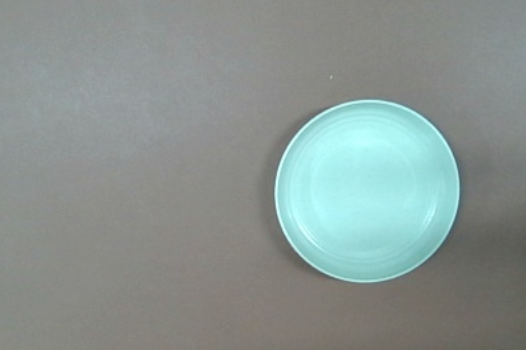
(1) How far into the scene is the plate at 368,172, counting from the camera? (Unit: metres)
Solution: 0.542
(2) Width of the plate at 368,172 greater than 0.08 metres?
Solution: Yes
